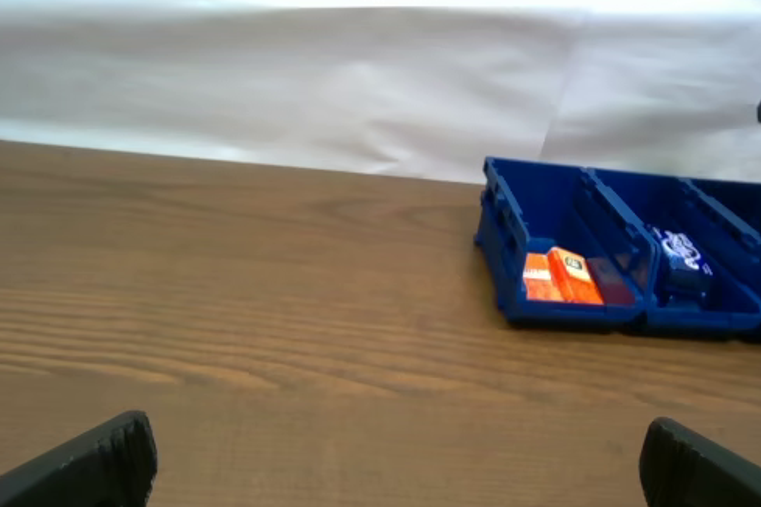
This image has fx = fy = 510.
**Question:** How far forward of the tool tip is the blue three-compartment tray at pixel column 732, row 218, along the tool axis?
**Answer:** ~33.1 centimetres

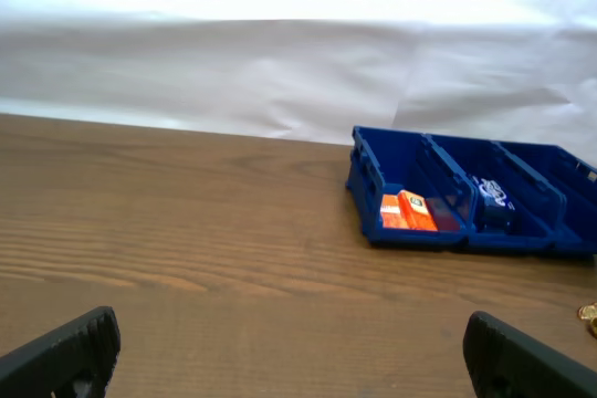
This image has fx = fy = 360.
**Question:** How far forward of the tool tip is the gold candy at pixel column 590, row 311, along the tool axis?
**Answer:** ~21.0 centimetres

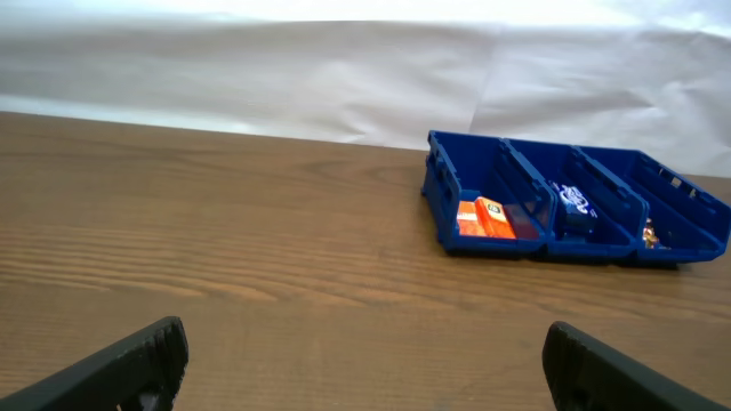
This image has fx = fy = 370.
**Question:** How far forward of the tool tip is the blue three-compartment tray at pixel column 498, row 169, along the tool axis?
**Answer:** ~37.3 centimetres

